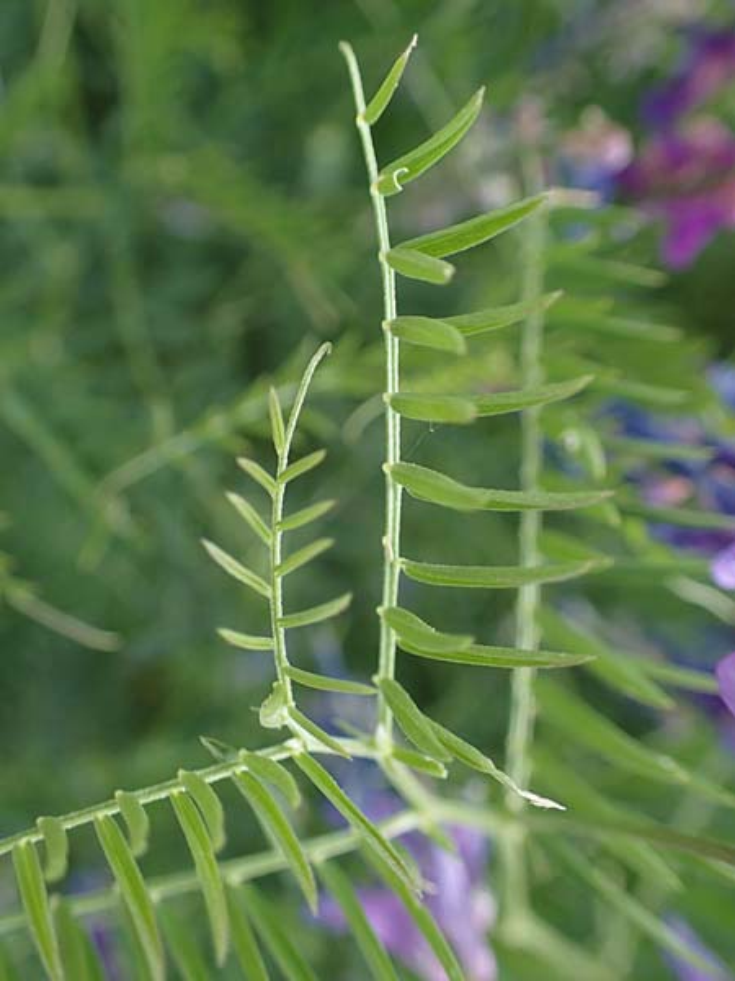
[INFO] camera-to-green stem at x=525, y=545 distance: 24.3 centimetres.
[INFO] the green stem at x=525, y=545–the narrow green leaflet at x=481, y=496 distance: 6.1 centimetres.
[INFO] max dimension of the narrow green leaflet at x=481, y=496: 2.0 centimetres.
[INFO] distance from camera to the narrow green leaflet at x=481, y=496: 18.3 centimetres.
